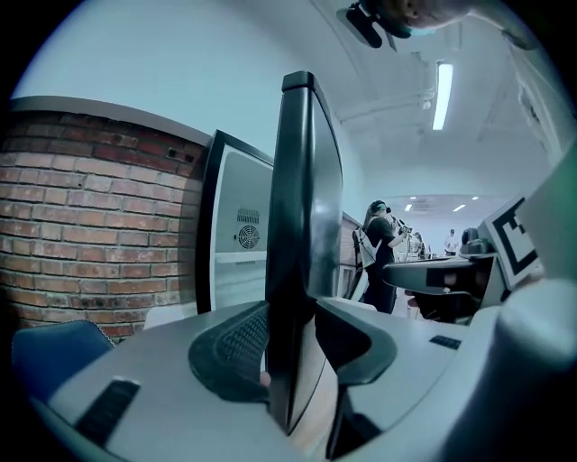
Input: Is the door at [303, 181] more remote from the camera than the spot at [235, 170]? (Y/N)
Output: N
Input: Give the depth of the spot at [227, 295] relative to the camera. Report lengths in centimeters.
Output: Estimated at 42.1 centimeters.
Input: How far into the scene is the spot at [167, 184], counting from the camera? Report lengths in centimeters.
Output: 41.8 centimeters from the camera.
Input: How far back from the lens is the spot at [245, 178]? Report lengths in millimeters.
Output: The camera is 285 millimeters from the spot at [245, 178].
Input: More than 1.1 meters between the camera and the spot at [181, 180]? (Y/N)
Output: N
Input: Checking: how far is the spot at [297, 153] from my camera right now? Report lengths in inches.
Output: It's 3.9 inches away.
